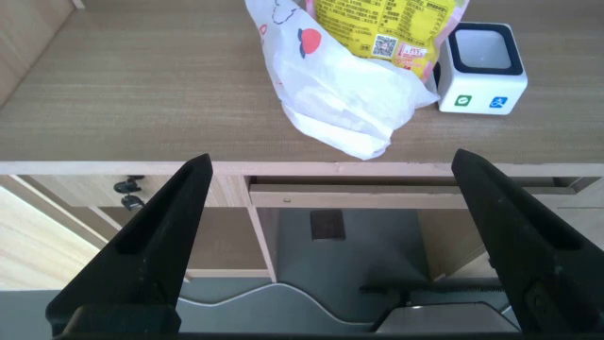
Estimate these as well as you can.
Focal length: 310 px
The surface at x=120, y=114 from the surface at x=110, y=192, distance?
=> 11.2 cm
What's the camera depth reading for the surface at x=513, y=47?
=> 38.2 cm
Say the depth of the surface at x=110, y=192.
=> 42.1 cm
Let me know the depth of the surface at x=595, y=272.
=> 7.0 cm
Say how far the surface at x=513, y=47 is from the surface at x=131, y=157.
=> 48.2 cm
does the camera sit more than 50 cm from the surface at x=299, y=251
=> Yes
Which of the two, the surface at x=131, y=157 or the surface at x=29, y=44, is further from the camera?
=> The surface at x=29, y=44
